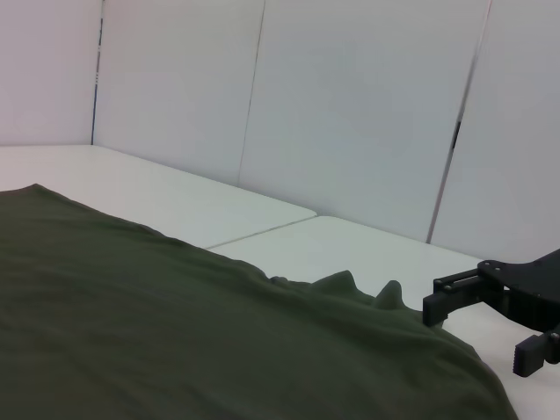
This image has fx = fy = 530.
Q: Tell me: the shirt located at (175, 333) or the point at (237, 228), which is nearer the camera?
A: The closer one is the shirt located at (175, 333).
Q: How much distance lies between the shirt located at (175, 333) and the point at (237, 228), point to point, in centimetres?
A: I'd say 34.4 centimetres.
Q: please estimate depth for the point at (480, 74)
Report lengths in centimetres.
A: Somewhere near 80.7 centimetres.
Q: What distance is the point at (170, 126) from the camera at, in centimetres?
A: Estimated at 109.0 centimetres.
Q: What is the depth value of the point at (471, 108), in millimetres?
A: I'd say 821 millimetres.
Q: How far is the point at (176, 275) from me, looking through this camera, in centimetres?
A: The camera is 55.1 centimetres from the point at (176, 275).
